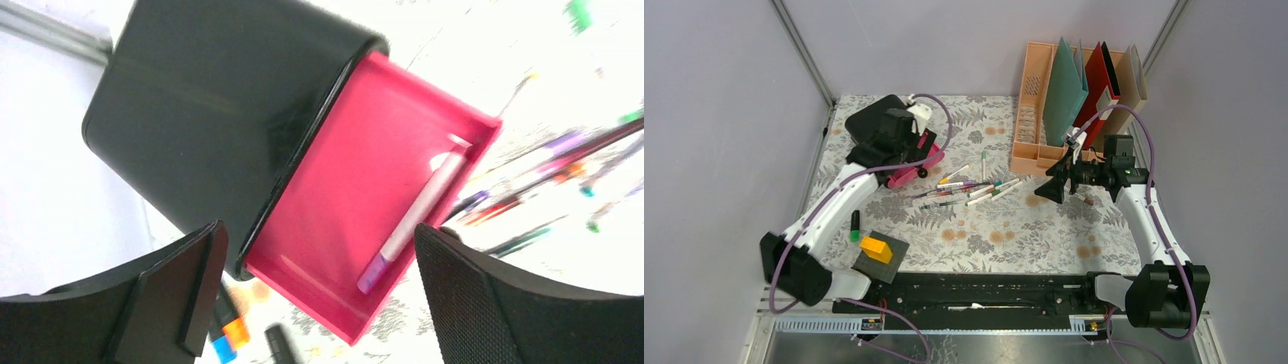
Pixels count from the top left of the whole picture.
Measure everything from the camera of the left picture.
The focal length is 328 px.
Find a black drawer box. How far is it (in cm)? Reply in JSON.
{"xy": [221, 113], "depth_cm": 22.5}
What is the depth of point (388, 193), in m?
0.241
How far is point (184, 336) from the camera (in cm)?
10.4
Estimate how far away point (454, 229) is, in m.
0.335
